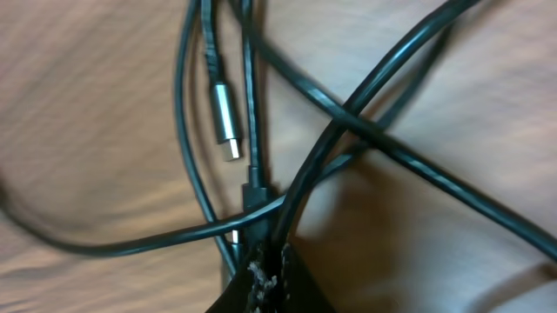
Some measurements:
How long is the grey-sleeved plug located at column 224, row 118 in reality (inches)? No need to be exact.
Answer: 1 in
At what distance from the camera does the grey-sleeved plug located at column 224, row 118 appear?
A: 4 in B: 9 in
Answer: A
